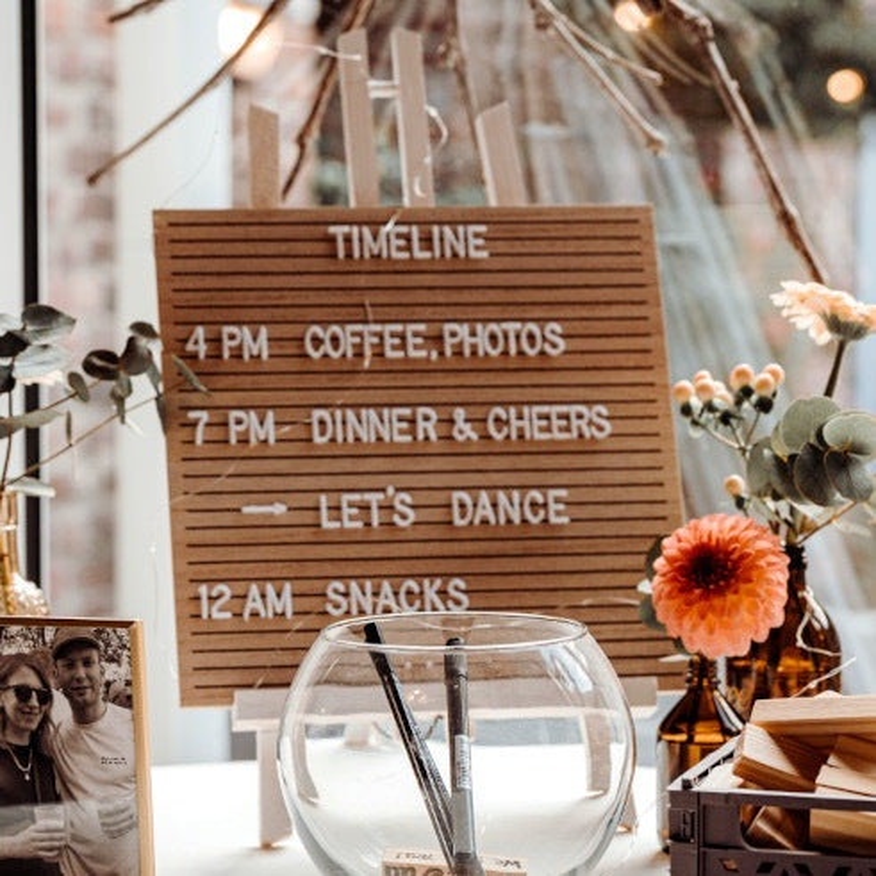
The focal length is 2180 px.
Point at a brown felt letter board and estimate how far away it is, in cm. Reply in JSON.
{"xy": [409, 425], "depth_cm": 132.7}
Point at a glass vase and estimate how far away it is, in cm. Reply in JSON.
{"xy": [691, 732], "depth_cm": 120.8}
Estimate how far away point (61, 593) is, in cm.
168.0
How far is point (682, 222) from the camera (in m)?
1.697
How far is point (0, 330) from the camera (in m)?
1.277
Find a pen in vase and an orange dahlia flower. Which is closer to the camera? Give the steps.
Pen in vase: at (414, 746), depth ≈ 101.7 cm
Orange dahlia flower: at (721, 584), depth ≈ 116.3 cm
Depths: 101.7 < 116.3
Closer to the camera: pen in vase
